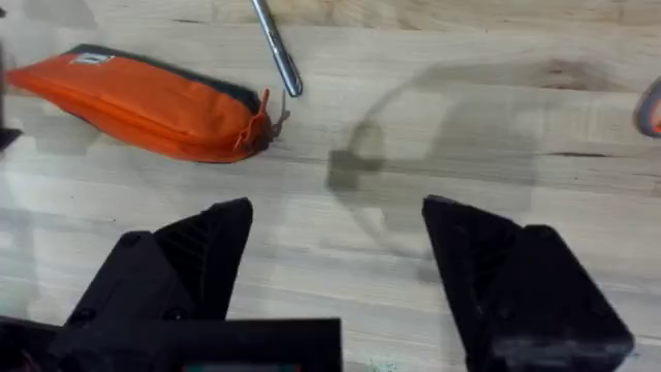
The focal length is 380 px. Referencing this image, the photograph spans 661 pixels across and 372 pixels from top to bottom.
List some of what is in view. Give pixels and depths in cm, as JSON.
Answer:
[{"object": "bag", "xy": [145, 103], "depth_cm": 31.7}]

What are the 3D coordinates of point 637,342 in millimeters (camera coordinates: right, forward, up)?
(298, 372, -160)

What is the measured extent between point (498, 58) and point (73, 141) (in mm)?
463

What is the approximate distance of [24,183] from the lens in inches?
17.92

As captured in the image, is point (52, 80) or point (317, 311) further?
point (317, 311)

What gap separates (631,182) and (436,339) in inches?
9.56

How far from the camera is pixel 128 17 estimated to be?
0.396 meters

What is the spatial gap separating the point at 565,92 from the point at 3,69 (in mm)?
597

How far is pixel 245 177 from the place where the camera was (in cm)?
40.8

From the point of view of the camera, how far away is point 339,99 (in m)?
0.376

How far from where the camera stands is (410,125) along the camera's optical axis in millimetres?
369

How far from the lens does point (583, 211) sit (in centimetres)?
35.8

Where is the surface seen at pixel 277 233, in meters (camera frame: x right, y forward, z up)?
(-0.063, 0.413, -0.058)

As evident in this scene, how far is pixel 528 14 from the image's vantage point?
0.336 meters

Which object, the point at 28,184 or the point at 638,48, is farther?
the point at 28,184

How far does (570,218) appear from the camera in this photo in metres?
0.361

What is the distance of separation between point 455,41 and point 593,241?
231 millimetres

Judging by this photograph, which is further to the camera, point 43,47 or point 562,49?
point 43,47
